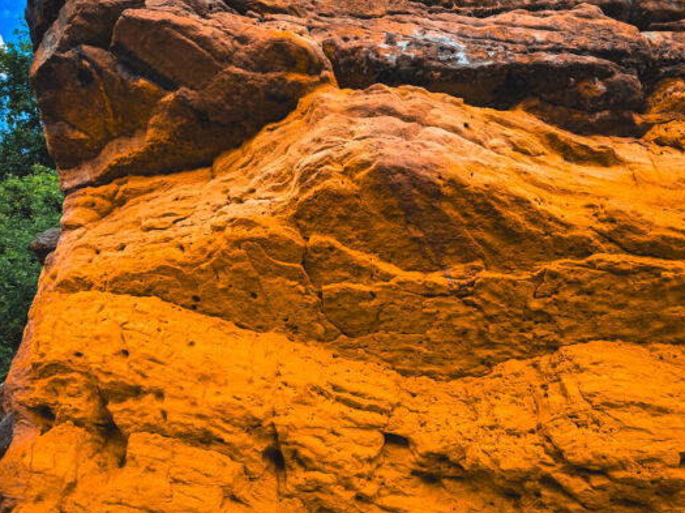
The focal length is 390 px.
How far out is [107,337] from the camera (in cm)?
436

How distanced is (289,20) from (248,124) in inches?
70.4

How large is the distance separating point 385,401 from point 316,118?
11.6 feet

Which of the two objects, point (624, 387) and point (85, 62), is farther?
point (85, 62)

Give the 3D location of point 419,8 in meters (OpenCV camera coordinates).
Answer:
(1.32, -4.21, 6.84)

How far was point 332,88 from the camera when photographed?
570 centimetres

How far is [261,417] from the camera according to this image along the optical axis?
158 inches

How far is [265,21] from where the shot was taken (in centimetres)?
619

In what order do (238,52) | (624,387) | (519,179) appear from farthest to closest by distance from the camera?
(238,52)
(519,179)
(624,387)

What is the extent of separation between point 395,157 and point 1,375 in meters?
10.4

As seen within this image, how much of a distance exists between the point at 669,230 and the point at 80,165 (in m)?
8.17

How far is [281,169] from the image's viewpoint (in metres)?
4.86

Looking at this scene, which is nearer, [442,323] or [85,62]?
[442,323]

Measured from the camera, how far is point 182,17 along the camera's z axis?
5558 mm

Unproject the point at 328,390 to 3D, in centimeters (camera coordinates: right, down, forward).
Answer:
(-15, 145, 418)

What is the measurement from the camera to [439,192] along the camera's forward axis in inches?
161

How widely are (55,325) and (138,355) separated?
3.88ft

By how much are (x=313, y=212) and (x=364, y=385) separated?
1.96 m

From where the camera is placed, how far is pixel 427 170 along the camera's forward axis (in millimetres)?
4096

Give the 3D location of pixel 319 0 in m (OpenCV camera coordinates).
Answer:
(-0.39, -4.35, 6.91)

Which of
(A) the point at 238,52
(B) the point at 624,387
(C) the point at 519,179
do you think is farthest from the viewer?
(A) the point at 238,52

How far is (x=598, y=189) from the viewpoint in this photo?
4.45m

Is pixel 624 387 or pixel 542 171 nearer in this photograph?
pixel 624 387
